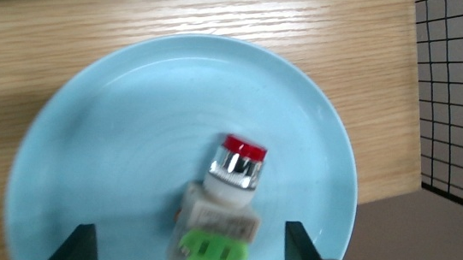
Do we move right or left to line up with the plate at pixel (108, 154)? left
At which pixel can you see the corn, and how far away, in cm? I can't spot any corn.
